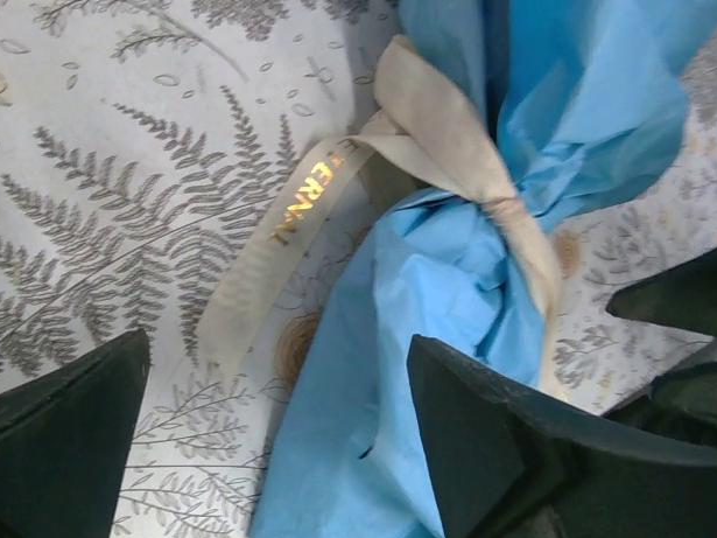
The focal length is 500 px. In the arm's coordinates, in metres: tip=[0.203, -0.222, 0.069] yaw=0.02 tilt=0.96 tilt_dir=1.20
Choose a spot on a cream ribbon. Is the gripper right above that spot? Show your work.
Cream ribbon: pixel (426, 131)
Going straight down, the gripper lands at: (208, 330)
Error right in the image ≈ 0.078 m
Error up in the image ≈ 0.080 m
Image right, in the arm's axes = (cos(yaw), sin(yaw)) = (cos(0.02), sin(0.02)) = (1.000, 0.020)
Image up, in the arm's axes = (-sin(yaw), cos(yaw)) = (-0.020, 1.000)
Move = error right × image right + error up × image up = 0.078 × (1.000, 0.020) + 0.080 × (-0.020, 1.000) = (0.076, 0.082) m
Target = tip + move = (0.203, -0.222) + (0.076, 0.082) = (0.279, -0.140) m
Distance to move = √(0.076² + 0.082²) = 0.112 m
Lined up (within 0.02 m)? 0.112 ≥ 0.02, so no
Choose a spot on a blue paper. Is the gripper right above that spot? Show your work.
Blue paper: pixel (600, 53)
Going straight down, the gripper lands at: (208, 330)
Error right in the image ≈ 0.113 m
Error up in the image ≈ 0.102 m
Image right, in the arm's axes = (cos(yaw), sin(yaw)) = (cos(0.02), sin(0.02)) = (1.000, 0.020)
Image up, in the arm's axes = (-sin(yaw), cos(yaw)) = (-0.020, 1.000)
Move = error right × image right + error up × image up = 0.113 × (1.000, 0.020) + 0.102 × (-0.020, 1.000) = (0.111, 0.104) m
Target = tip + move = (0.203, -0.222) + (0.111, 0.104) = (0.314, -0.118) m
Distance to move = √(0.111² + 0.104²) = 0.152 m
Lined up (within 0.02 m)? 0.152 ≥ 0.02, so no
